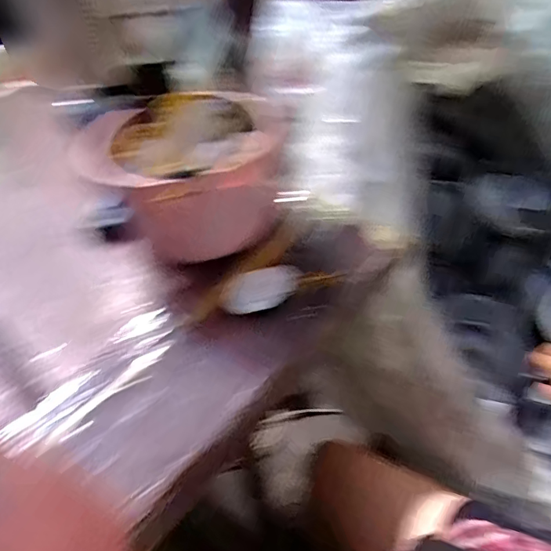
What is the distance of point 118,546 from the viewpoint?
35.8 centimetres

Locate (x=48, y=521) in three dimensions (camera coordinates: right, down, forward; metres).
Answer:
(-0.147, 0.160, 0.300)

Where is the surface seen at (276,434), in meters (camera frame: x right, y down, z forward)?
(0.002, 0.396, 1.156)

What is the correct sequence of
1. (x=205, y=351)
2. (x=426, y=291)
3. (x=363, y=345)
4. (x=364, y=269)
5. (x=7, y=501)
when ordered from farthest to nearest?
(x=426, y=291)
(x=363, y=345)
(x=364, y=269)
(x=205, y=351)
(x=7, y=501)

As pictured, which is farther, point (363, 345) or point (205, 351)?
point (363, 345)

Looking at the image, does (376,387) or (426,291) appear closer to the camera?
(376,387)

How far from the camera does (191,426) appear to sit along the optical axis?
0.44 metres

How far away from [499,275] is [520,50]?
1.071 feet

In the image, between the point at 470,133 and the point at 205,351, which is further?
the point at 470,133

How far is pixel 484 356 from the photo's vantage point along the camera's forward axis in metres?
0.69

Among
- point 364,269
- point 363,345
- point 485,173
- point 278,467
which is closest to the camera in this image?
point 364,269

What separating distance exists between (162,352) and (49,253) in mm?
249

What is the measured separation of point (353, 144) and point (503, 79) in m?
0.31

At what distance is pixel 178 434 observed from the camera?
16.97 inches

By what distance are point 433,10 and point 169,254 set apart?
0.59m

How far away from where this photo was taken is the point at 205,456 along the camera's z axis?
424 millimetres

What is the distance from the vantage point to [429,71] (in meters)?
0.87

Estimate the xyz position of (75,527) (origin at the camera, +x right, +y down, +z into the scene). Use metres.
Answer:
(-0.139, 0.175, 0.322)

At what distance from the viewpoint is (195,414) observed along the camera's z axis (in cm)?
44.9

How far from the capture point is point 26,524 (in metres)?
0.28

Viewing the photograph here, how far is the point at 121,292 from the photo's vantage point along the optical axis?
586 millimetres

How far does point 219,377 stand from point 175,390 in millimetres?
47

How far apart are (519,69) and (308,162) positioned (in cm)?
33.5
